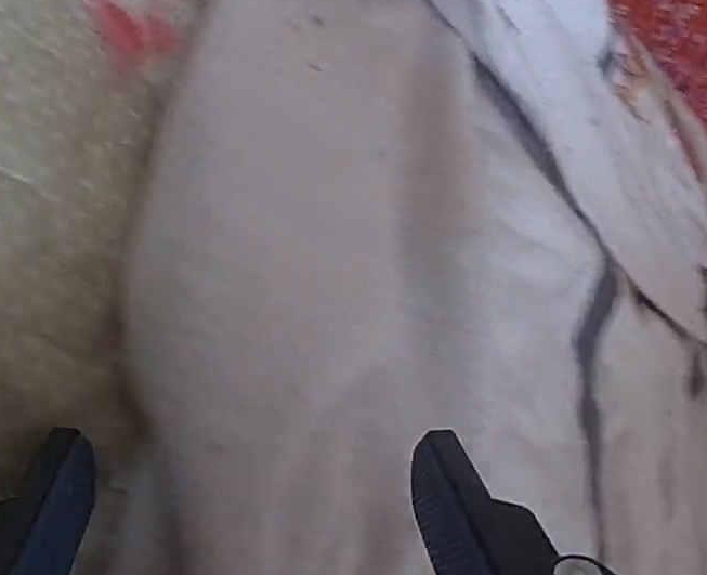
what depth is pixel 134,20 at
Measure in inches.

5.7

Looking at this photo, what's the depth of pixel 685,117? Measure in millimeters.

664

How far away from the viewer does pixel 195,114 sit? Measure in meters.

0.150

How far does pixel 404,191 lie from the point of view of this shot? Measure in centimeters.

20.9

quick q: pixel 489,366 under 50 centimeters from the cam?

yes

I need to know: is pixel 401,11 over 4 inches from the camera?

yes

